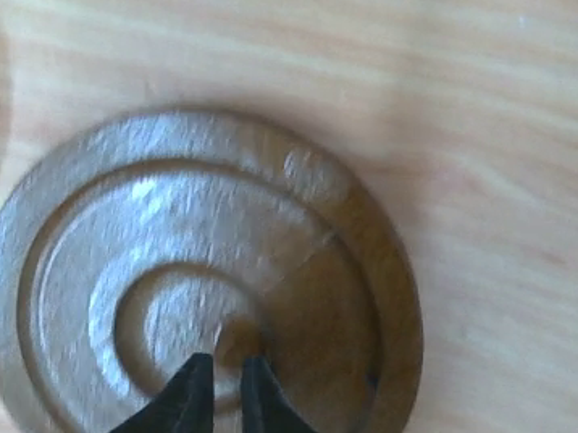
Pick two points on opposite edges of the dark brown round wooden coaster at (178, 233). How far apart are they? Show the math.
Real size ≈ 10.8 cm
Opposite edges: (6, 405), (389, 225)
Size in pixels = sqrt((389 - 6)^2 + (405 - 225)^2) = 423 px
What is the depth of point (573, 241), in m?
0.14
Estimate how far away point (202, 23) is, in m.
0.14
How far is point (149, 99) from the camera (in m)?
0.14
